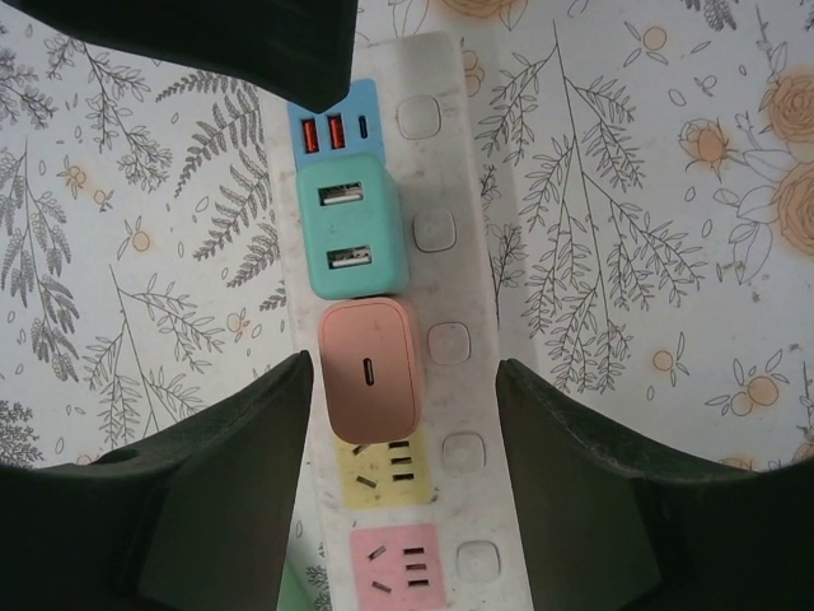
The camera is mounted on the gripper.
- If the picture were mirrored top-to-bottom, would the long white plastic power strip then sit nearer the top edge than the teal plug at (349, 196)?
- no
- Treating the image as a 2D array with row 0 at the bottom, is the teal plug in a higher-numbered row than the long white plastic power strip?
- no
